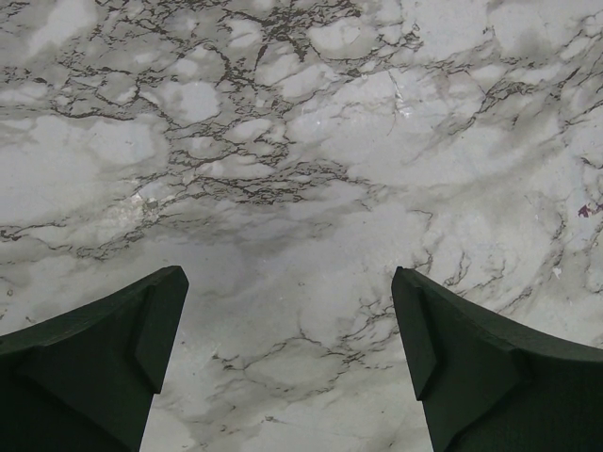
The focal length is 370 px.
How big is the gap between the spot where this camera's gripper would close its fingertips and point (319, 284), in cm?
7.9

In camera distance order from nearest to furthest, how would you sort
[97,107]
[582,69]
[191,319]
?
1. [97,107]
2. [191,319]
3. [582,69]

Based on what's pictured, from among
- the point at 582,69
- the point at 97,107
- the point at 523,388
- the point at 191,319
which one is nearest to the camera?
the point at 523,388

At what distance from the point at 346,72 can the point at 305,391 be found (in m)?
0.20

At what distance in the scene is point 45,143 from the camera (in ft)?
0.61

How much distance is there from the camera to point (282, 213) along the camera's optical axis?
215 millimetres

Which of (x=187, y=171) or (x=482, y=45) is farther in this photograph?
(x=482, y=45)

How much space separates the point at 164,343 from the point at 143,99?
0.13m

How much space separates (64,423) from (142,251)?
13.4cm

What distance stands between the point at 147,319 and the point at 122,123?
4.88 inches

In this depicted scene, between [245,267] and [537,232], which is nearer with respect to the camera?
[245,267]

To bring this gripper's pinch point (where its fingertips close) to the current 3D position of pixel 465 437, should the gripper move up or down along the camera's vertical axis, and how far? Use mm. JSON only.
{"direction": "down", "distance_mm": 31}

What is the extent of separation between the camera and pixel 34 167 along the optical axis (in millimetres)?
188

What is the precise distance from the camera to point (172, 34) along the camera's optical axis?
0.19m

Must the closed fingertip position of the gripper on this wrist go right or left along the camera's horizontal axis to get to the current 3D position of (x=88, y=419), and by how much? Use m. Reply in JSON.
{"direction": "left", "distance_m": 0.044}

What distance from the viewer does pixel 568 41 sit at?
0.786 ft

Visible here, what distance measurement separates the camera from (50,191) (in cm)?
19.0

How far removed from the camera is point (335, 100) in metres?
0.21

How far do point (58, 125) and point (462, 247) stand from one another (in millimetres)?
244

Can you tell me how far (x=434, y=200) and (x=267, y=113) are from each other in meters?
0.12

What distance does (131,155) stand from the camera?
7.72 inches

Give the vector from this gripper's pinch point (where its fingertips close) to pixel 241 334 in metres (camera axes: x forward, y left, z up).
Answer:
(0.070, 0.031, -0.043)

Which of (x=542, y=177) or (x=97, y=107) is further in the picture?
(x=542, y=177)

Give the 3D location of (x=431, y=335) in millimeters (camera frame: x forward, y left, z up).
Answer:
(110, -38, -31)

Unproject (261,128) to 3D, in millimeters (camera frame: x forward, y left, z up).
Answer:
(208, 24, 57)

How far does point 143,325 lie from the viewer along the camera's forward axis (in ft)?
0.37

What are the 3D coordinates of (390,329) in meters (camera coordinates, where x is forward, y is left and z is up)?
(0.238, -0.055, -0.064)
